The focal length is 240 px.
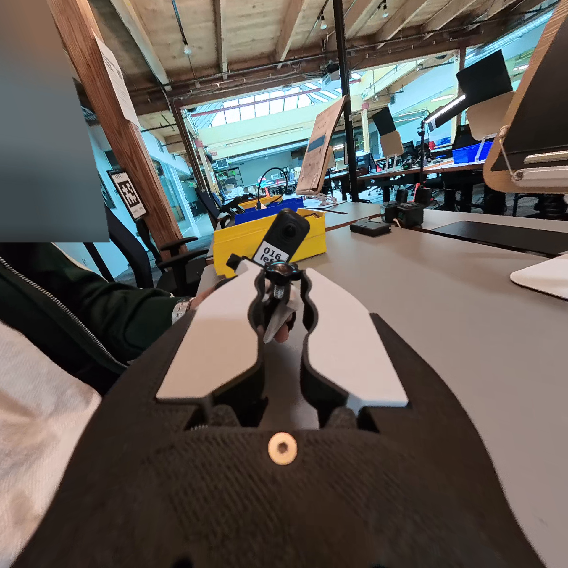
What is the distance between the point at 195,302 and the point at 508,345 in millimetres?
368

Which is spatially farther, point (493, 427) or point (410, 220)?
point (410, 220)

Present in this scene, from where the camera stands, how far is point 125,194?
1465 millimetres

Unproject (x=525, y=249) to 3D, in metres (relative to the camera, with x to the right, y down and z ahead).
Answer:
(0.409, -0.058, 0.403)

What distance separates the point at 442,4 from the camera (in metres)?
4.603

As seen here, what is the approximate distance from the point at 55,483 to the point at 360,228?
0.735 meters

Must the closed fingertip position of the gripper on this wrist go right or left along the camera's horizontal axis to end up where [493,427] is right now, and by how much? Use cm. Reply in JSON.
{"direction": "right", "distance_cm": 15.5}

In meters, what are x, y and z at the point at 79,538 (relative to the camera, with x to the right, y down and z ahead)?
(-0.033, 0.041, 0.039)

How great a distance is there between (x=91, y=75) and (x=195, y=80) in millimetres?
4121

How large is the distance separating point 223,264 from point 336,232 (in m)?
0.405

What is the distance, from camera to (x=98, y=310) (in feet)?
1.093

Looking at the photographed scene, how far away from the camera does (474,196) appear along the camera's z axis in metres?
2.616

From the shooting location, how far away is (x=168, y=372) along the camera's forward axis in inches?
2.76

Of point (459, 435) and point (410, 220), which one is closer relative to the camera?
point (459, 435)

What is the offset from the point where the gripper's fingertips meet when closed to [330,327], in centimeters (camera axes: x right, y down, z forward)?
(1.7, 2.3, -5.8)

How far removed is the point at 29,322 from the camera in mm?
257

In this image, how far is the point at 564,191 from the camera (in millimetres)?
252

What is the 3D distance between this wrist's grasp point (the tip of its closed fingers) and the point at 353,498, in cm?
11.3

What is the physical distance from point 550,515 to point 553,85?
39.4cm

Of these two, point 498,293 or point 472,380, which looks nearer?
point 472,380

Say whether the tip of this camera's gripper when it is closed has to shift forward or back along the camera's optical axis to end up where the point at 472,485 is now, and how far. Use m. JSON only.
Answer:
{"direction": "back", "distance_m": 0.097}

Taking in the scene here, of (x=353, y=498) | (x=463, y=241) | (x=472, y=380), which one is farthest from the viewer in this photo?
(x=463, y=241)

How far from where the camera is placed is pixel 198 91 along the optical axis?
4.862m

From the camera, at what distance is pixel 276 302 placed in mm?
189

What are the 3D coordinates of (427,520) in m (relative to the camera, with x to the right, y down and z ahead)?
(0.025, 0.041, 0.042)

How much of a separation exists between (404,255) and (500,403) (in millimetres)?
348

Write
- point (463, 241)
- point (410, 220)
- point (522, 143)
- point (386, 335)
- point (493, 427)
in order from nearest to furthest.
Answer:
1. point (386, 335)
2. point (493, 427)
3. point (522, 143)
4. point (463, 241)
5. point (410, 220)
